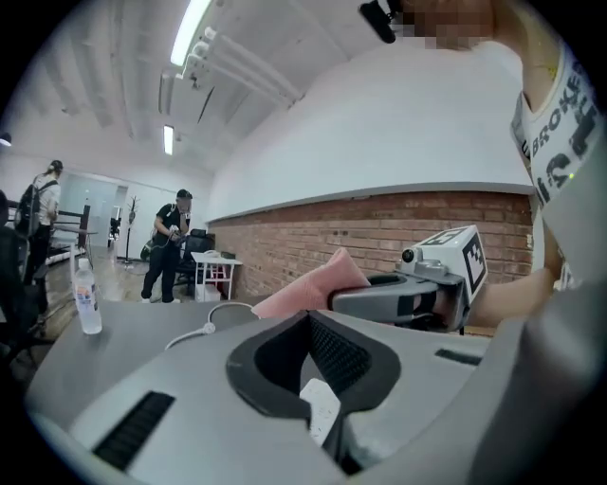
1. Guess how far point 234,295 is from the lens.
It's about 2053 mm away.
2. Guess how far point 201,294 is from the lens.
It's about 1699 mm away.
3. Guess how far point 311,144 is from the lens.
It's about 1096 mm away.
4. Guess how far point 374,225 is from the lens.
It's about 822 mm away.
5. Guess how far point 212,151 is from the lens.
It's about 3099 mm away.
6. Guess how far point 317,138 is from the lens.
It's about 1062 mm away.
